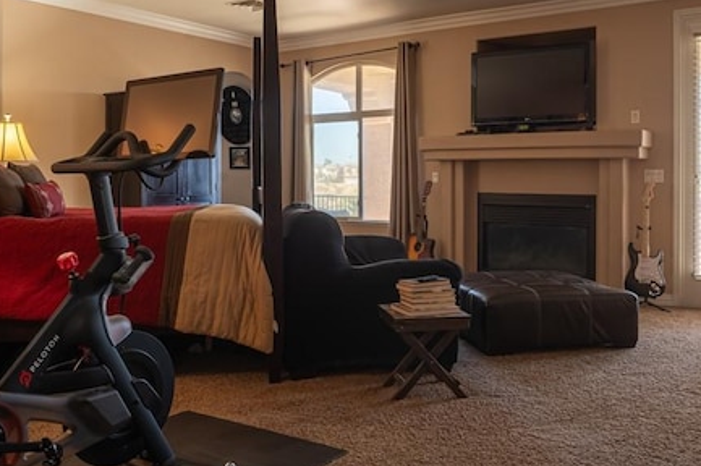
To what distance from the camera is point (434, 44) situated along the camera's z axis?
6780mm

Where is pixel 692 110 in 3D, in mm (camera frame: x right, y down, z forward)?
(2674, -956, 5467)

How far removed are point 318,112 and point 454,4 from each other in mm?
2079

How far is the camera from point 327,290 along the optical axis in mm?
3378

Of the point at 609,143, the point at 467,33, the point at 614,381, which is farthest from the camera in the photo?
the point at 467,33

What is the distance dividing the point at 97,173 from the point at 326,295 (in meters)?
1.55

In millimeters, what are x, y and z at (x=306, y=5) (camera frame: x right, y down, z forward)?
(-383, -2012, 6342)

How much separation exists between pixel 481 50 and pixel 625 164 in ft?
5.95

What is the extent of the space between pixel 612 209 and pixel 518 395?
2913 mm

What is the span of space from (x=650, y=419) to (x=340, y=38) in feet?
18.1

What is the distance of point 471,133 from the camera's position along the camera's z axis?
6.30m

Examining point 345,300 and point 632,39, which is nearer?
point 345,300

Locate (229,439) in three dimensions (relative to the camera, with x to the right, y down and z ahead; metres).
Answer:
(-0.45, 0.76, 2.62)

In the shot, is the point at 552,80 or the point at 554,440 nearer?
the point at 554,440

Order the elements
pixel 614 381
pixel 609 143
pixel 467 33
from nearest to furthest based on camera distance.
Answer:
1. pixel 614 381
2. pixel 609 143
3. pixel 467 33

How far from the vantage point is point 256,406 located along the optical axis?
119 inches

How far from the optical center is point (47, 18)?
5978 mm

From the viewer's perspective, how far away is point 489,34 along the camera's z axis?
6.46 metres

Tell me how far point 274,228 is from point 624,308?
208 centimetres

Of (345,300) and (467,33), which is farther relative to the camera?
(467,33)

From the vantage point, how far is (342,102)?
754 cm

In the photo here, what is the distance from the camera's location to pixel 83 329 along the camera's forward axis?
2.04 metres

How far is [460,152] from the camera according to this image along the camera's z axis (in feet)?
20.4
